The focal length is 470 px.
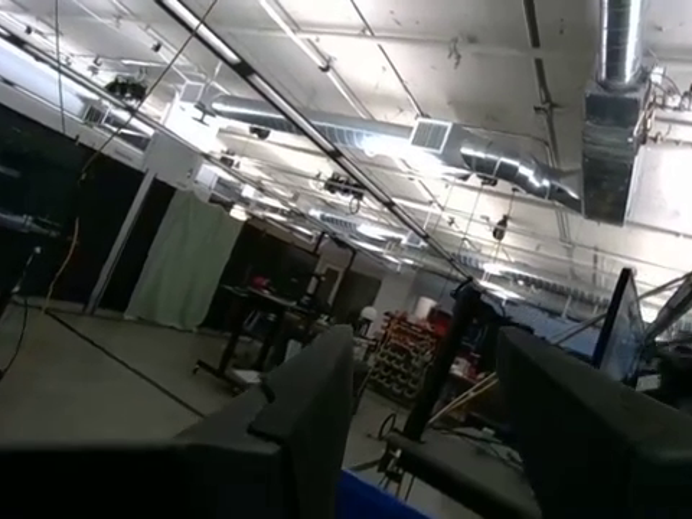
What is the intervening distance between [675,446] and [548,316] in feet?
16.47

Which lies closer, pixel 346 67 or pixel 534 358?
pixel 534 358

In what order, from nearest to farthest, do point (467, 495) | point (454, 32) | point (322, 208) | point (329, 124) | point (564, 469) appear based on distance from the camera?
1. point (564, 469)
2. point (467, 495)
3. point (454, 32)
4. point (329, 124)
5. point (322, 208)

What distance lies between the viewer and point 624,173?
2637mm

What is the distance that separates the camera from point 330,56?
340.0 centimetres

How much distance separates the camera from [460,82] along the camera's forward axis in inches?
119.37

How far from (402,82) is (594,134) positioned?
1401 millimetres

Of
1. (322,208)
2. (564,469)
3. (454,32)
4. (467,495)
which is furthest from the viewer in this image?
(322,208)

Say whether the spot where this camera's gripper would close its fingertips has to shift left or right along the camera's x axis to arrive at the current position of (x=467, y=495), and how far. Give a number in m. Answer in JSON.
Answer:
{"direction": "right", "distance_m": 0.227}

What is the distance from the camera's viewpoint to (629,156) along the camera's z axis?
2.48 meters

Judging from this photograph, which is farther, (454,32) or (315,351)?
(454,32)

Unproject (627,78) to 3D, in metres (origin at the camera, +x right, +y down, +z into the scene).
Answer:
(1.304, -0.839, 2.049)

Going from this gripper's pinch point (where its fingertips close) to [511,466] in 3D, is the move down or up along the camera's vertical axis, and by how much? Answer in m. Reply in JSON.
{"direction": "down", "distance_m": 0.483}

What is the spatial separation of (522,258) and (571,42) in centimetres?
287.6

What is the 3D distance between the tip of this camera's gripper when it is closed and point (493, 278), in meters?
5.06

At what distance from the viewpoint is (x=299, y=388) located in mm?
73

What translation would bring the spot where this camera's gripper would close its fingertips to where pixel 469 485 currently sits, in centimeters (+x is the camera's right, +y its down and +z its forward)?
(23.2, 43.9, 81.5)

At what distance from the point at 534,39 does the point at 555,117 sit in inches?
26.47

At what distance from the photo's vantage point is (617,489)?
0.06m

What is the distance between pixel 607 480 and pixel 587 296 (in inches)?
202.06

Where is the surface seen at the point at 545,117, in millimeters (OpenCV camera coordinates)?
(1315, -936, 2972)

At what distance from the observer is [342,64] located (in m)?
3.42

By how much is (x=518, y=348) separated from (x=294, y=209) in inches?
213.19

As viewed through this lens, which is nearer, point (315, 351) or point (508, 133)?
point (315, 351)

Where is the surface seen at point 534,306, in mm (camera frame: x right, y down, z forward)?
(1951, 484, 4682)

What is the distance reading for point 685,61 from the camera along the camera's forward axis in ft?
7.04

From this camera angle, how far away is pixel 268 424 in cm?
6.2
